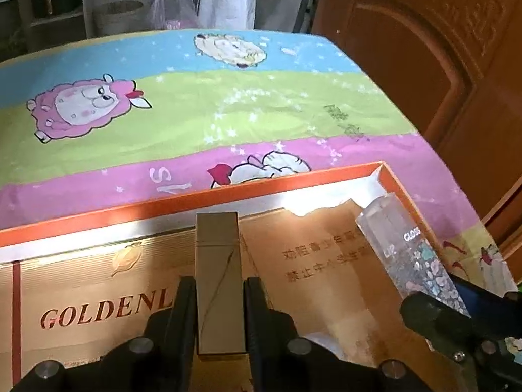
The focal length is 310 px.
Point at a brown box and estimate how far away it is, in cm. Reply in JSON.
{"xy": [218, 268], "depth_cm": 11.8}
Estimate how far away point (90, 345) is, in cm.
14.2
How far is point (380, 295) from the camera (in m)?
0.171
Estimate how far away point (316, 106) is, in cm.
30.2
